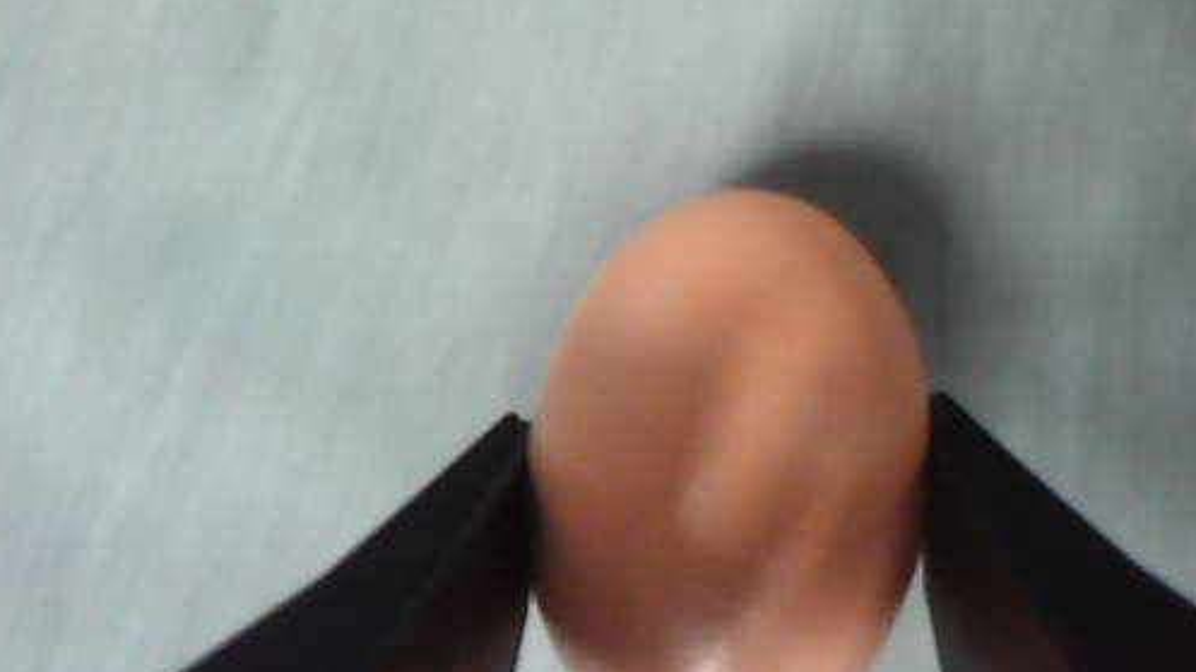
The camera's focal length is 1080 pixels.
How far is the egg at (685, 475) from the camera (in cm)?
10.0
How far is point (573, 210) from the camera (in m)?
0.142
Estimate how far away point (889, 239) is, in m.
0.137
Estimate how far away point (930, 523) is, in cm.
10.5
